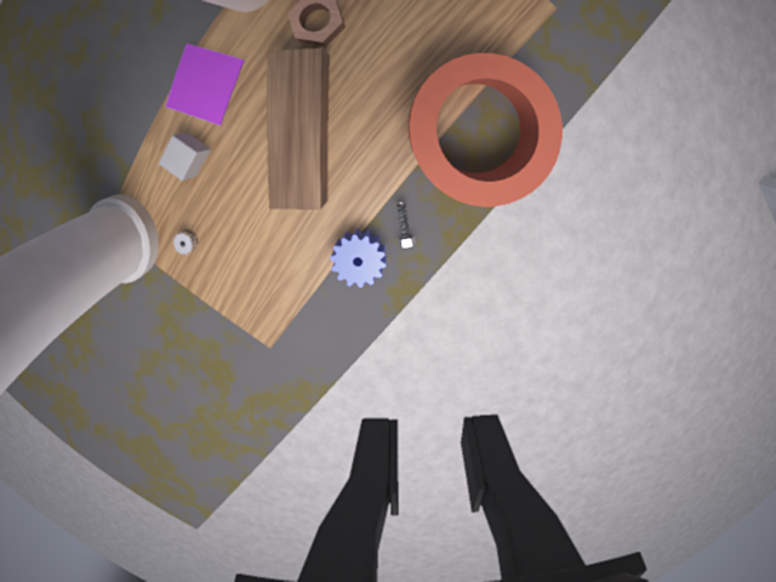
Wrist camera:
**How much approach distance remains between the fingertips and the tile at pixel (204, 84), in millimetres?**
I'd say 243 mm.

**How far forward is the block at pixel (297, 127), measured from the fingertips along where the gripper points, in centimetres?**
20.9 cm from the fingertips.

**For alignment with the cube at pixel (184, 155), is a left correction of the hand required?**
yes

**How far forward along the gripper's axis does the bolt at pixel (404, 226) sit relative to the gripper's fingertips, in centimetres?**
Looks like 23.2 cm.

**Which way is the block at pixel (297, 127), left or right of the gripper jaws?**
Looks like left.

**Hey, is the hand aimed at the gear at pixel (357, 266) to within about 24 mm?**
no

